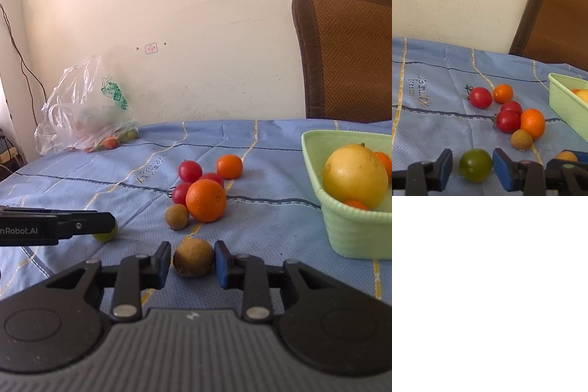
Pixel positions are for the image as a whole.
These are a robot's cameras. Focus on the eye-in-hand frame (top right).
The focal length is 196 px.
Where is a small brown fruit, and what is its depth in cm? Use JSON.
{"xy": [521, 139], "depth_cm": 21.1}
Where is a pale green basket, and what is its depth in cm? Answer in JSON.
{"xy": [586, 121], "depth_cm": 26.2}
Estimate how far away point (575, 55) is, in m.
0.538
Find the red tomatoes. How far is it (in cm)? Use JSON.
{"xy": [507, 121], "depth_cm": 22.8}
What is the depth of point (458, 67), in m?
0.403
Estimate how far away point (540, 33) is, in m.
0.470
